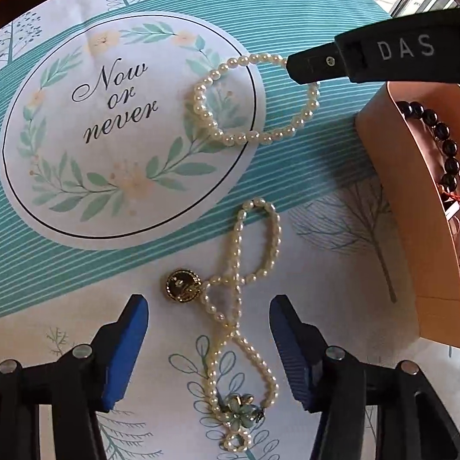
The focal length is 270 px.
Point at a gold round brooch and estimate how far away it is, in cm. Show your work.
Pixel: (182, 285)
Edge pixels: (165, 285), (201, 285)
Span in the image = 201 - 165 = 36 px
Real span: about 2.0 cm
Depth = focal length * real span / span in the image = 270 * 2.0 / 36 = 15.0 cm
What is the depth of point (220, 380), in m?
0.139
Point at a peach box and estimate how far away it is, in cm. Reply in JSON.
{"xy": [418, 209], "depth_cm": 12.4}
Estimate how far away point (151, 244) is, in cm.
14.8
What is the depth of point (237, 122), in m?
0.156
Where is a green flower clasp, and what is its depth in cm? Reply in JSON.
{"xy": [241, 413], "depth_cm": 13.5}
